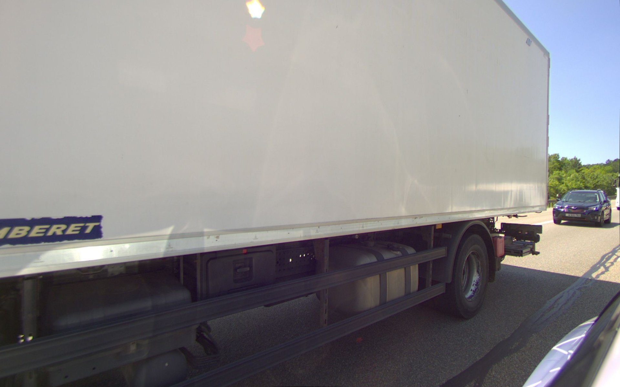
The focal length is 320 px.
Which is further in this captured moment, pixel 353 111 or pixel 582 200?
pixel 582 200

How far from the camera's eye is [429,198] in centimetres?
305

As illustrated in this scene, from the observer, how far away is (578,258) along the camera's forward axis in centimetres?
742

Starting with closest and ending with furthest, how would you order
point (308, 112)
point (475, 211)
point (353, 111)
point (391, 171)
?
point (308, 112) → point (353, 111) → point (391, 171) → point (475, 211)

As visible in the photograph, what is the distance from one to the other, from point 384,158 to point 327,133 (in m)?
0.73

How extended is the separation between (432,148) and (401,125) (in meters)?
0.54

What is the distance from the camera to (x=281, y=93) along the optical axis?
76.5 inches

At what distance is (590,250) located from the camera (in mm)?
8468

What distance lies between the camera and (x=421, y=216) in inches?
118

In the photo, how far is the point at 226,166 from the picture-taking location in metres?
1.70

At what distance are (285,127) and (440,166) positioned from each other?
2.04 meters

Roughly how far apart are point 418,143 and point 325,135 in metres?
1.30

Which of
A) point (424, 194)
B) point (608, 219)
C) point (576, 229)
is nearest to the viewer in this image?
point (424, 194)

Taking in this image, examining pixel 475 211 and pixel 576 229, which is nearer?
pixel 475 211

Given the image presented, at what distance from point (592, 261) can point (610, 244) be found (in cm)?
351

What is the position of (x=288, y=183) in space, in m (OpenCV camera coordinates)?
(-0.10, -0.04, 1.78)

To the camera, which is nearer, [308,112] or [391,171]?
[308,112]

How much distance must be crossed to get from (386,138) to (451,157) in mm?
1093

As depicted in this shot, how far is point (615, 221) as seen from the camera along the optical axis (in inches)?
668

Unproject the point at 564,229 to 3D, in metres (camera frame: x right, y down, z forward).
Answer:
(10.43, 1.55, 12.91)

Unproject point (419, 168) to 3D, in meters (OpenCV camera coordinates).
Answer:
(1.04, -0.18, 2.94)

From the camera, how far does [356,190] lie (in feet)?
7.38

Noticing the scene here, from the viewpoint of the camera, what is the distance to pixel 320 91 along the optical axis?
1.96 meters
